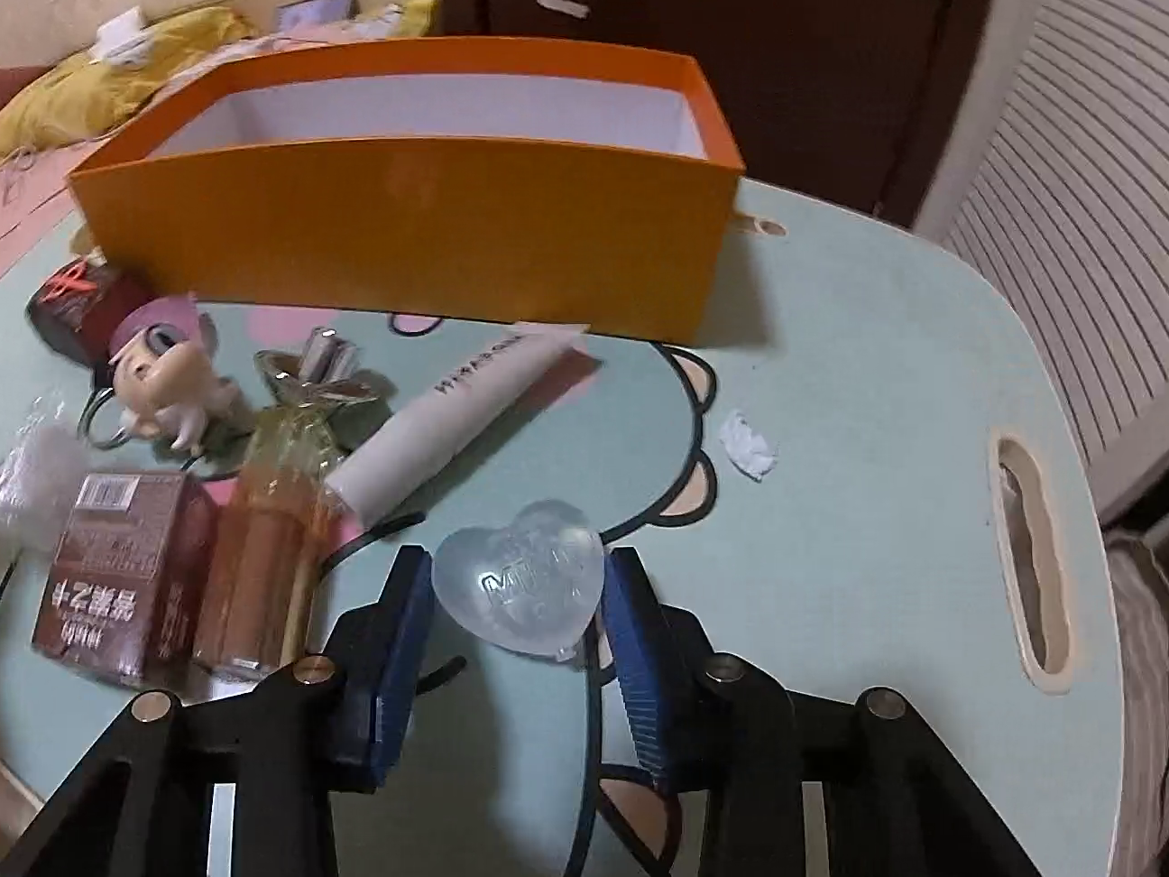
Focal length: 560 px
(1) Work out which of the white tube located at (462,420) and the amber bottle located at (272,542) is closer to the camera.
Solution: The amber bottle is the nearer one.
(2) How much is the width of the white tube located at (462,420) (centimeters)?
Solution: That'd be about 2 centimeters.
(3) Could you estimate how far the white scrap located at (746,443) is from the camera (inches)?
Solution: 6 inches, roughly.
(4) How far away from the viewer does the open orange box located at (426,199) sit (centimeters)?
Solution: I'd estimate 15 centimeters.
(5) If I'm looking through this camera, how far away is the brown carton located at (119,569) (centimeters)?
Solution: The brown carton located at (119,569) sits about 11 centimeters away.
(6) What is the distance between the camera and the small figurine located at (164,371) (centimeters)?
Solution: The depth is 13 centimeters.
